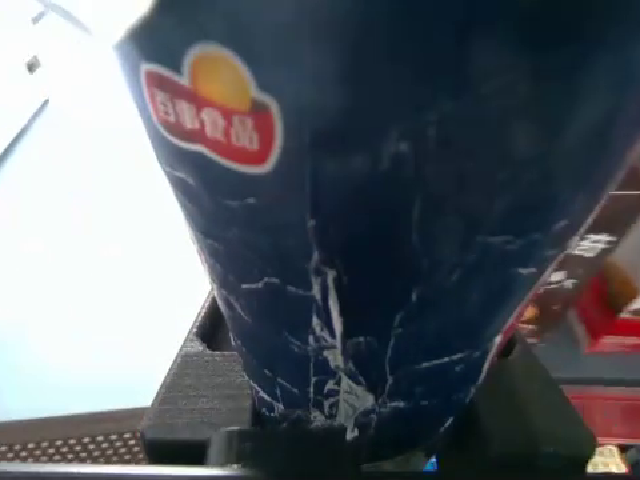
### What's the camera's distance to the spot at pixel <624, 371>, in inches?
12.0in.

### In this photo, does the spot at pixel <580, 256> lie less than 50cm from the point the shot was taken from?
Yes.

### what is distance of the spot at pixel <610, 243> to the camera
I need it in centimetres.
24.1cm.

